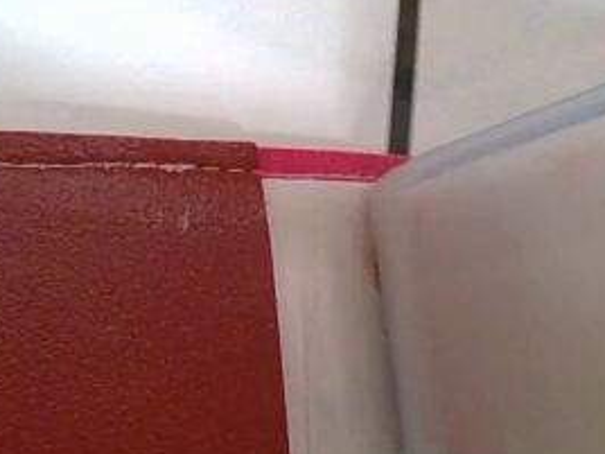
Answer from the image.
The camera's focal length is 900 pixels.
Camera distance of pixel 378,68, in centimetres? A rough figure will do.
Depth: 13 cm.
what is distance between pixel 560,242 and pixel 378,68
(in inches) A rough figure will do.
It's about 2 in.
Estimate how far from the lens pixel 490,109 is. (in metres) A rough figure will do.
Maybe 0.14 m.
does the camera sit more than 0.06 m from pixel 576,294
yes
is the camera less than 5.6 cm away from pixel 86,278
no
